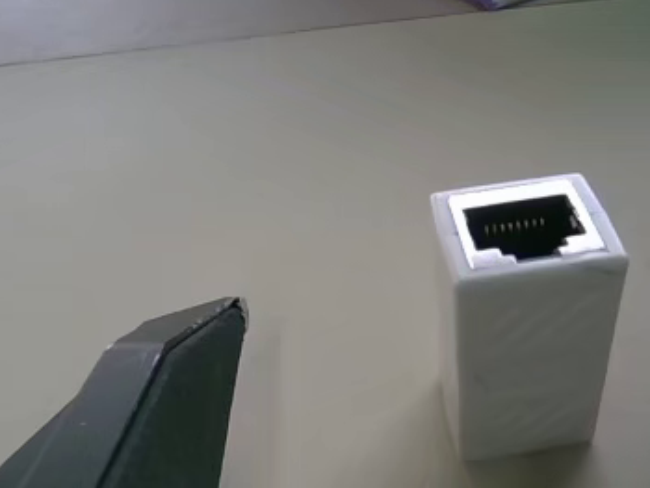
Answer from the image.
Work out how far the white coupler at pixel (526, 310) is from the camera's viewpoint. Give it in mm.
Maybe 84 mm.

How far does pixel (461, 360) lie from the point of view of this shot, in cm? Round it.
I'd say 9 cm.

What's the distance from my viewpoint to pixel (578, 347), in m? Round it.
Roughly 0.09 m from the viewpoint.

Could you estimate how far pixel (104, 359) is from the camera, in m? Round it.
Its depth is about 0.08 m.

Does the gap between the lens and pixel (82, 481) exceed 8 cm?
No.

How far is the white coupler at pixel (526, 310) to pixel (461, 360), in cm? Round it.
The distance is about 1 cm.

